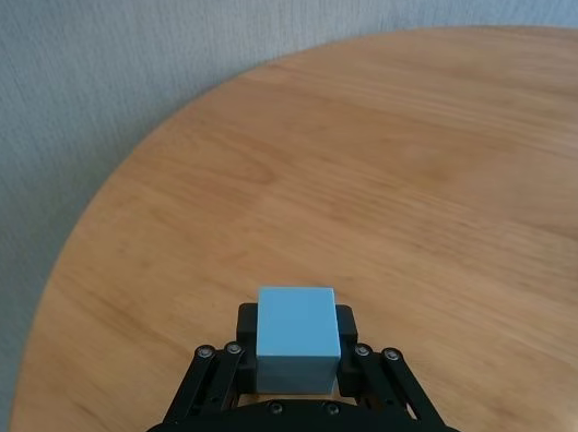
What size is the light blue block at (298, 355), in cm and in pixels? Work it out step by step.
Real size ≈ 3.9 cm
Endpoints: (298, 287), (298, 393)
Apparent size = 393 - 287 = 106 px
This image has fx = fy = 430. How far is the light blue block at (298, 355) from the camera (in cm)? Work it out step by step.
Depth = focal length * real size / apparent size = 430 * 3.9 / 106 = 15.8 cm
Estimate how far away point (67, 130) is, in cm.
34.4
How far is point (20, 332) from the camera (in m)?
0.438
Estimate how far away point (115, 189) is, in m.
0.272
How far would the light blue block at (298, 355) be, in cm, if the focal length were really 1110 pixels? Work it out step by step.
Depth = focal length * real size / apparent size = 1110 * 3.9 / 106 = 40.8 cm
